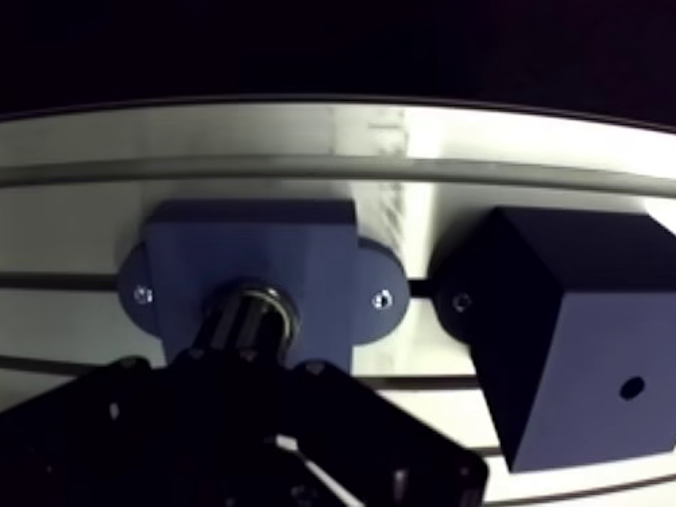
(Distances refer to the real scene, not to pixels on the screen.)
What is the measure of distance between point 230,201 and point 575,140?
135 millimetres

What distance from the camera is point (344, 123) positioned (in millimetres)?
182

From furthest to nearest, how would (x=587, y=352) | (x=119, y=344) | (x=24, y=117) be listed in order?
(x=119, y=344) > (x=24, y=117) > (x=587, y=352)

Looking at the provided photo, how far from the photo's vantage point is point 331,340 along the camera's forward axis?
193mm

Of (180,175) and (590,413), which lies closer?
(590,413)

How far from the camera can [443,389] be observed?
0.235 m

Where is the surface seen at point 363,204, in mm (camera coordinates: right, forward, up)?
(10, 196, 19)

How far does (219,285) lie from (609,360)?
0.135 metres

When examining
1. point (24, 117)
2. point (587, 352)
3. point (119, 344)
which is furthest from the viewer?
point (119, 344)

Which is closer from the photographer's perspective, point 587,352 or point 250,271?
point 587,352

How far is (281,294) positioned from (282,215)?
0.091 ft

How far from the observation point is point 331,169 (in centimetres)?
19.4

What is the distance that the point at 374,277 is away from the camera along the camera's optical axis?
19.8cm

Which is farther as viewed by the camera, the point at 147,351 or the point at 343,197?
the point at 147,351

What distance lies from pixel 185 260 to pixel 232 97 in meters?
0.062

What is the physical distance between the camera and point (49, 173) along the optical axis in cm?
19.4

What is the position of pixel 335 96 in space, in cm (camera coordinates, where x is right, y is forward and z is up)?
(-0.1, 18.1, 5.7)

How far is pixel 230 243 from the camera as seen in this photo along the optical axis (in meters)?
0.176

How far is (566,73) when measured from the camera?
177mm

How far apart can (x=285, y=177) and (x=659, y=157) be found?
0.155m

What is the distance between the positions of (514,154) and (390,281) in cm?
6.9

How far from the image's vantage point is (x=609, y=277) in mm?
142

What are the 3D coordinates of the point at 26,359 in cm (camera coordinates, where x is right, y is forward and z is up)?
(-16.5, 23.4, -5.5)
